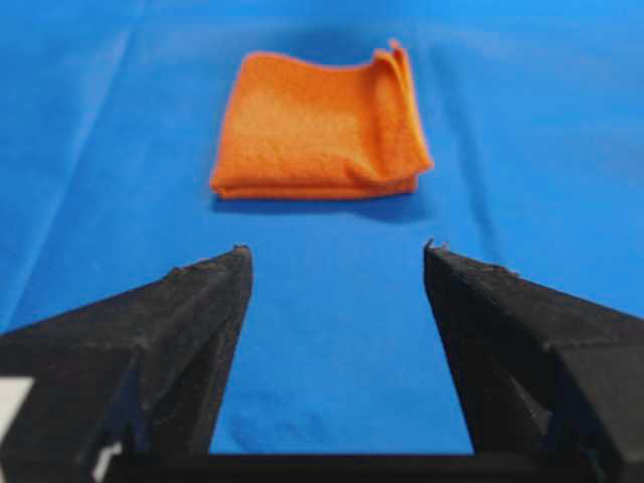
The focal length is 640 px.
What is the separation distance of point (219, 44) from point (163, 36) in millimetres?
56

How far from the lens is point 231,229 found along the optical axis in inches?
16.24

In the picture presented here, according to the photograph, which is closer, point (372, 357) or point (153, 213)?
point (372, 357)

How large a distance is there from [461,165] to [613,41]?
0.233m

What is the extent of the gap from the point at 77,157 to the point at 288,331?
22.2cm

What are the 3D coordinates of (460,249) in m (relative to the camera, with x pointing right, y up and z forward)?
(0.093, -0.007, 0.396)

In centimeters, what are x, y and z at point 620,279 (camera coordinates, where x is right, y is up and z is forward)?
(18.3, -2.5, 37.8)

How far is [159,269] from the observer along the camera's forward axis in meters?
0.390

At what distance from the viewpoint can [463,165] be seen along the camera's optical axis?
0.451 meters

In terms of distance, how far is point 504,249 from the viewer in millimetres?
396

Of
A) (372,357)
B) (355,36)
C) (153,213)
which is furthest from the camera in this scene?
(355,36)

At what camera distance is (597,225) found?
408 millimetres

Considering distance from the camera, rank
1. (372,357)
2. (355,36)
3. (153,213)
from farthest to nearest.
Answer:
(355,36)
(153,213)
(372,357)

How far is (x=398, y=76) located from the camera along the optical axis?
45.6cm

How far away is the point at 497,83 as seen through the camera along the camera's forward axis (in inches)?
20.54

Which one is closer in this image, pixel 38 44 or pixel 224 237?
pixel 224 237

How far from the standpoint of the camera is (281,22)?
59.9cm

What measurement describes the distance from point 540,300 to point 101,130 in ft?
1.449

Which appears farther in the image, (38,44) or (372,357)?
(38,44)

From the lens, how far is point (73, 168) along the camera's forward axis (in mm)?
458

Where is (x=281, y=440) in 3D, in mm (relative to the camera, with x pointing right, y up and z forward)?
(-14, -99, 313)

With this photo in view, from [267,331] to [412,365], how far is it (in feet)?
0.267

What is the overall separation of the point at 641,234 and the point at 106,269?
0.335 m
